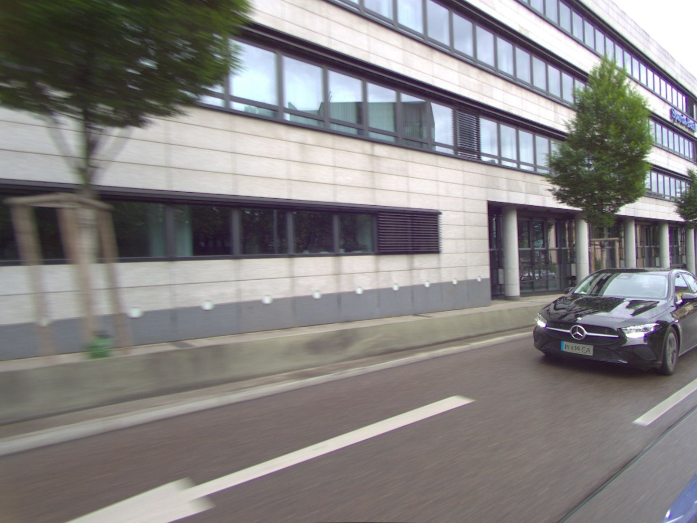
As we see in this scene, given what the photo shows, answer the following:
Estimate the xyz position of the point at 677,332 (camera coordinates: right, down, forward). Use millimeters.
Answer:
(4557, 953, 5823)

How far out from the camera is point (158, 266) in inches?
371

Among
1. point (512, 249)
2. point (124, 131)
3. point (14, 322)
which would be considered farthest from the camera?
point (512, 249)

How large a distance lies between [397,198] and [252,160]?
4975 mm

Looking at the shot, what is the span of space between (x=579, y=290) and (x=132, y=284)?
860 cm

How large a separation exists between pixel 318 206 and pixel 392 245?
12.3 ft

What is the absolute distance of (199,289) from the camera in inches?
392

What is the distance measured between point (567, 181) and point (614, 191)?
1.68 m

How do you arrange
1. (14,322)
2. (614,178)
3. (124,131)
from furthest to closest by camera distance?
(614,178), (14,322), (124,131)

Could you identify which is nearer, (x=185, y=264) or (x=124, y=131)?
(x=124, y=131)

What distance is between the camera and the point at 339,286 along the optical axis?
1236 cm

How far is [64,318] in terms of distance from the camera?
8.35 m

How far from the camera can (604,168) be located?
13159 millimetres

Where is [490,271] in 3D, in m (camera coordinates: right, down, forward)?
(5.61, 0.38, 16.87)

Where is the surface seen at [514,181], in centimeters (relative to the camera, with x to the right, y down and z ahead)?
(710, -326, 1814)

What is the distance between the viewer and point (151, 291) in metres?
9.33

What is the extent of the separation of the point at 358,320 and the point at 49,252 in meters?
7.44

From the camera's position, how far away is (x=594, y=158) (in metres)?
13.8

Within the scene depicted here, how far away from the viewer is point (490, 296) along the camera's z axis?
16.8 metres

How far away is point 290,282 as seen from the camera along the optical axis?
11355 mm

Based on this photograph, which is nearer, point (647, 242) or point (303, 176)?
point (303, 176)

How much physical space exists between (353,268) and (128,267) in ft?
19.3

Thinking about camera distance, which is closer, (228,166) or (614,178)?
(228,166)
